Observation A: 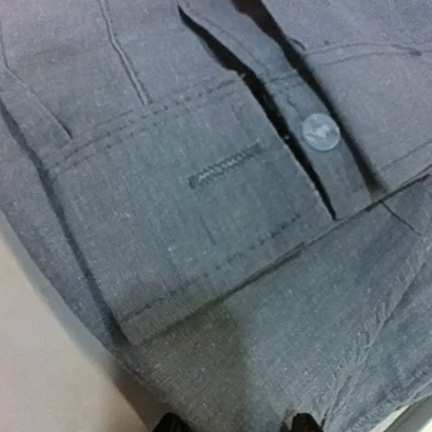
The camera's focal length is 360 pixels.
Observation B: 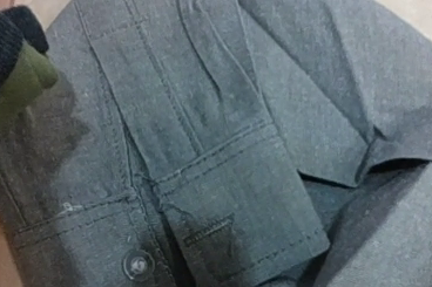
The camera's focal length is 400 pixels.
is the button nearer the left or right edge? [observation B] left
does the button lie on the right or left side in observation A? right
